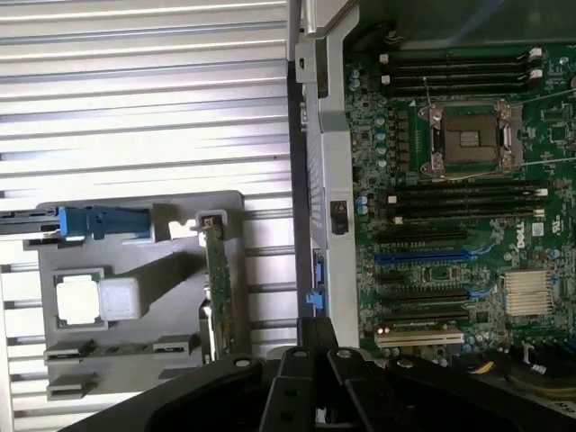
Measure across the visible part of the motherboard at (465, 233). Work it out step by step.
True size: about 30.2 cm
Edge pixels: (459, 50), (470, 352)
Size in pixels = sqrt((470 - 459)^2 + (352 - 50)^2) = 302 px
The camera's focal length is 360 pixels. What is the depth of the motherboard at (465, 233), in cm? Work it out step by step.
Depth = focal length * true size / size in pixels = 360 * 30.2 / 302 = 36.0 cm
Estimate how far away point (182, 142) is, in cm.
37.7
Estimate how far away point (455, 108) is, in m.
0.35
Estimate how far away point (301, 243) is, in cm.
36.1
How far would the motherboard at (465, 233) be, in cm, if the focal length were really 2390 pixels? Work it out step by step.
Depth = focal length * true size / size in pixels = 2390 * 30.2 / 302 = 239.0 cm
